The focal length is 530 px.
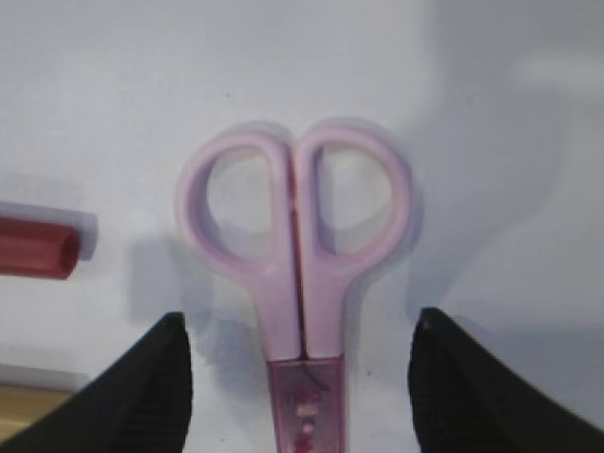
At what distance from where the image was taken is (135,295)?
13.2 cm

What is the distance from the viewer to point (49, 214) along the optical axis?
128mm

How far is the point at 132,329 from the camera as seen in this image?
0.134 m

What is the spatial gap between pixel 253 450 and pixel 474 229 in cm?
7.9

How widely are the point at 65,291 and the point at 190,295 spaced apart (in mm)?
31

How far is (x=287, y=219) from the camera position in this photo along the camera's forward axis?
0.125 metres

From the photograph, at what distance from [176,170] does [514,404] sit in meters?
0.085

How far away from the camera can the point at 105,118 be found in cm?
12.3

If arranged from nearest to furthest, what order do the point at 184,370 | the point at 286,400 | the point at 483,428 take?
the point at 483,428, the point at 184,370, the point at 286,400

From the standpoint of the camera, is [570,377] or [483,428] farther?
[570,377]

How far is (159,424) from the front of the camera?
0.097 metres

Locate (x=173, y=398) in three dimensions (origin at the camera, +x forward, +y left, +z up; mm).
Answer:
(105, 25, -33)

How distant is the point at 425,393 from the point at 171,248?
66 mm

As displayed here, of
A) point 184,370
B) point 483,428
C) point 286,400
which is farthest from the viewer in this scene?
point 286,400

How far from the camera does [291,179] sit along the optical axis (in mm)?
125

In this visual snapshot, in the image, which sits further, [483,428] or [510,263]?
[510,263]

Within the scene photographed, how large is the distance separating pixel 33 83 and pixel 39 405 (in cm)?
7.5

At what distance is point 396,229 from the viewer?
5.00 inches

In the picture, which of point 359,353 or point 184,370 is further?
point 359,353

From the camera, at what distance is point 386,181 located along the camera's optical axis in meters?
0.125

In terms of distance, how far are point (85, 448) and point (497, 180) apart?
0.099 metres

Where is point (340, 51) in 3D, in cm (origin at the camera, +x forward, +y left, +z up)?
(11.9, -0.9, 3.9)

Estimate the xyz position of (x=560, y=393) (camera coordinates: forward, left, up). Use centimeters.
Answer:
(13.5, -6.4, -4.1)
